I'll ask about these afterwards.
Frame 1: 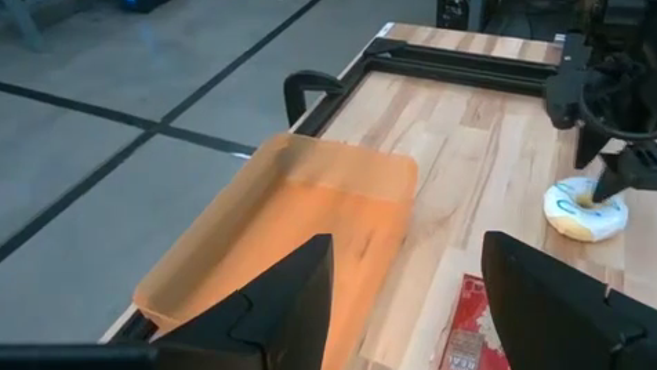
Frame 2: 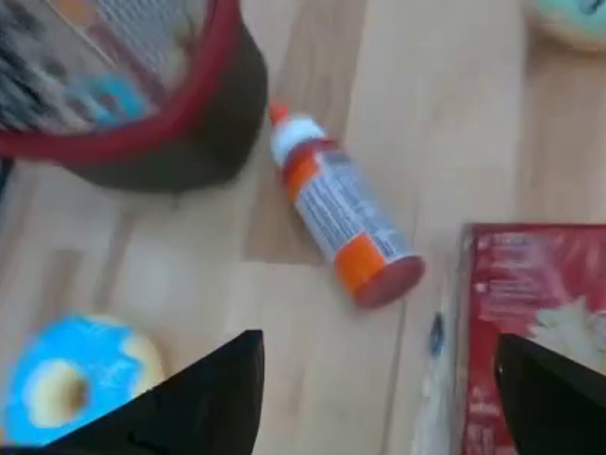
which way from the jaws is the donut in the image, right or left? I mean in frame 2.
left
